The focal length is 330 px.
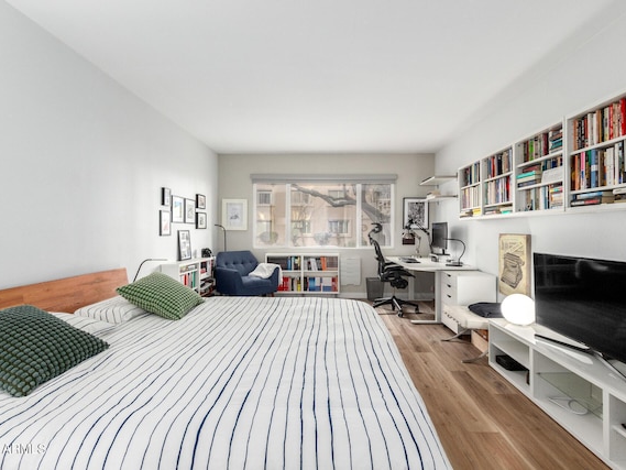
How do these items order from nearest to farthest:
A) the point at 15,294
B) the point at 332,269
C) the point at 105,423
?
1. the point at 105,423
2. the point at 15,294
3. the point at 332,269

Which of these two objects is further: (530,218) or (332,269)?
(332,269)

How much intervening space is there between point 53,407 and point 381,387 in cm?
116

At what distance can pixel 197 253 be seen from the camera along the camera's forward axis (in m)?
4.92

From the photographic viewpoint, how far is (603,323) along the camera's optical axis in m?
1.86

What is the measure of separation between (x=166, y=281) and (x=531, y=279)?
3.16 metres

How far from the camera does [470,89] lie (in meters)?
3.13

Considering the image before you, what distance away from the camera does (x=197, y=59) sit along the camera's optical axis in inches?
104

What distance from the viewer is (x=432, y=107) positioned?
359cm

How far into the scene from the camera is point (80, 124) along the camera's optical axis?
8.54ft

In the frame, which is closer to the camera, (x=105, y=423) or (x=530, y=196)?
(x=105, y=423)

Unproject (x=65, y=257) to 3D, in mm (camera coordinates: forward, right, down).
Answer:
(2448, -1790, 160)

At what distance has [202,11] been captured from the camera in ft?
6.72

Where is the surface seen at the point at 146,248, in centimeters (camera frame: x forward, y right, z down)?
(353, -174, 14)

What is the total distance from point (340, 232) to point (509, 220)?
9.89 ft

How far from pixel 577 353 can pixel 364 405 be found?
1.69 meters

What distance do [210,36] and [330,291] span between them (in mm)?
4220

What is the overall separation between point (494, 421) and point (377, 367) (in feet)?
3.86

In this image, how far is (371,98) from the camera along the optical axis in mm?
3343

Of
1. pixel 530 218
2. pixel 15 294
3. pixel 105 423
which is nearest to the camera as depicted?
pixel 105 423

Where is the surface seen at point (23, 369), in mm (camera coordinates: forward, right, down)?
(1305, -1112, 517)

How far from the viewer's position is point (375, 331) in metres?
2.04

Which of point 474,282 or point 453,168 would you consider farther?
point 453,168
